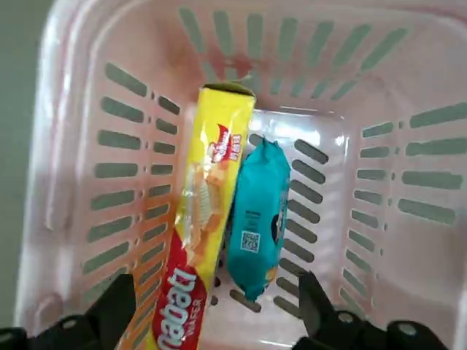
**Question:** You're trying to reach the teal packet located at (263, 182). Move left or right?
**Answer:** right

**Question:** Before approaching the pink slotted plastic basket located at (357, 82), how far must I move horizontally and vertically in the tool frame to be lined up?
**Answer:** right: 9.1 cm and up: 11.3 cm

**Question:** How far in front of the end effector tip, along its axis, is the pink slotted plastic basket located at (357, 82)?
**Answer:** 4.5 cm

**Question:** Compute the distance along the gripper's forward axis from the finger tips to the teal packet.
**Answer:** 5.9 cm

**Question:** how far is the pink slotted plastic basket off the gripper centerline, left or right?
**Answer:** right: 9.1 cm

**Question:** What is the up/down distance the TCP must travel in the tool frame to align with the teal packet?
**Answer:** up: 4.3 cm

